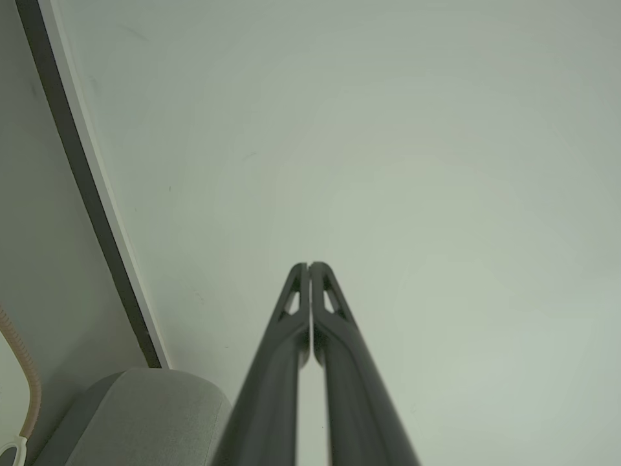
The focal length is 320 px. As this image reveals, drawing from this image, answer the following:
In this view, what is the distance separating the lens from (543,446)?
1.098m

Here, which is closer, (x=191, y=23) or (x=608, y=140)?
(x=191, y=23)

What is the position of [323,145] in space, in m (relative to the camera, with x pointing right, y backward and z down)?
(0.026, -0.625, -0.171)

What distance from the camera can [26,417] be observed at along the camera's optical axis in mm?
381

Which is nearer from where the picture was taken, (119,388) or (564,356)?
(119,388)

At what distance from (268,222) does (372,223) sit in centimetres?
23.1

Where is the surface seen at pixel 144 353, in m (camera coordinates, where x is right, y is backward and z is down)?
(-0.494, -0.908, 0.358)

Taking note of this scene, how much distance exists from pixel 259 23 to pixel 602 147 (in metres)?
0.682

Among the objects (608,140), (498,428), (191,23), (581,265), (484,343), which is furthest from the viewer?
(498,428)

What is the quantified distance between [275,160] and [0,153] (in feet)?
1.511

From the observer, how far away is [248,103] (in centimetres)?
59.1

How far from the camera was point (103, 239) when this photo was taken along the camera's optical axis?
2.374 ft

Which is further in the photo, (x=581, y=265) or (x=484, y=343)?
(x=484, y=343)

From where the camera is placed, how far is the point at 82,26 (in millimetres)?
532

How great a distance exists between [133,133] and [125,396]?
528 mm

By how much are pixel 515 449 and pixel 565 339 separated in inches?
22.65

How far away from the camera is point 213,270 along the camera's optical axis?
2.515 ft

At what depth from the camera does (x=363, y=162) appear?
63.9 cm

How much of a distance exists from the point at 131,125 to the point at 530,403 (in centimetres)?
134.9

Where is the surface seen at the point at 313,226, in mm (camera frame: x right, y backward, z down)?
(7, -706, -15)

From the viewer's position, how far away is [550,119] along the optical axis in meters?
0.594

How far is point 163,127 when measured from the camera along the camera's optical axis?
2.006 ft

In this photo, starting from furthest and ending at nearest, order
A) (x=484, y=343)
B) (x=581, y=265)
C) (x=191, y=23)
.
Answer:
(x=484, y=343)
(x=581, y=265)
(x=191, y=23)
